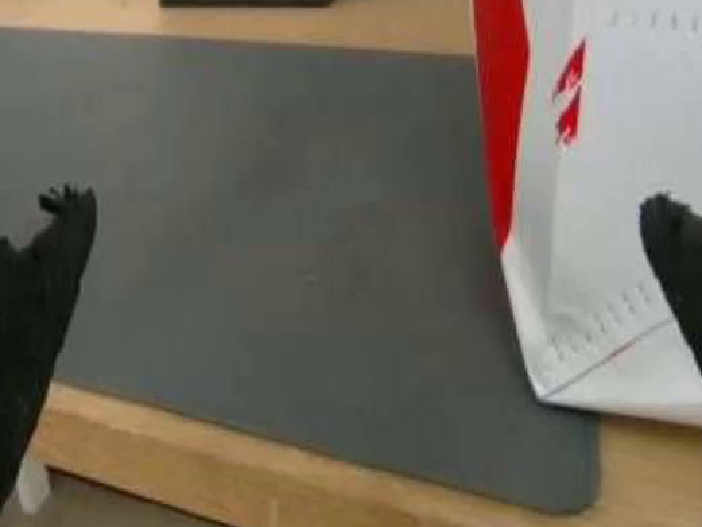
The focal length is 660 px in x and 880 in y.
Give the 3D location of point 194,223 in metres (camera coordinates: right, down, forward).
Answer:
(-0.089, -0.017, 0.371)

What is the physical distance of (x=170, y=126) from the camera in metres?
0.478

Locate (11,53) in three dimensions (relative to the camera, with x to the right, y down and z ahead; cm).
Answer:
(-33.2, -15.3, 62.2)

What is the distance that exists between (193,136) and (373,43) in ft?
0.746

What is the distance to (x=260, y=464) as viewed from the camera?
0.822ft

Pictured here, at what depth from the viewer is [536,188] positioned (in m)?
0.233

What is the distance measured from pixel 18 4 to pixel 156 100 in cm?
40.6

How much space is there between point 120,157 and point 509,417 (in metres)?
0.296

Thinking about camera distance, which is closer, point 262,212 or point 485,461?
point 485,461

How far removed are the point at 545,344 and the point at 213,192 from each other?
0.223 m

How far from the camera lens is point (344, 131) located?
0.464 metres

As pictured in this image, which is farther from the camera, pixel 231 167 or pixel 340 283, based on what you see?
pixel 231 167

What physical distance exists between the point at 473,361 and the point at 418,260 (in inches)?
2.64

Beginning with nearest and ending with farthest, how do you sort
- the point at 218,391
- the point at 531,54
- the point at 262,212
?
the point at 531,54, the point at 218,391, the point at 262,212

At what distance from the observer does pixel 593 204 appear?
0.220 meters

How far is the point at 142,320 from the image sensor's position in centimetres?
30.6

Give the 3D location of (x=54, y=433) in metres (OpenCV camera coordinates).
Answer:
(-0.127, 0.054, 0.280)

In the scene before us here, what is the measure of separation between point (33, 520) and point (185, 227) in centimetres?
114.0

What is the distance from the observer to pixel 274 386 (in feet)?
0.896

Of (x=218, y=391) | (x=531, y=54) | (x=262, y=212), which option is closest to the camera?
(x=531, y=54)

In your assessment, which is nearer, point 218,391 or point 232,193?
point 218,391

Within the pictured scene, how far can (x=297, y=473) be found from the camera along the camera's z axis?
247mm

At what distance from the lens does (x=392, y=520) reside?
0.239m
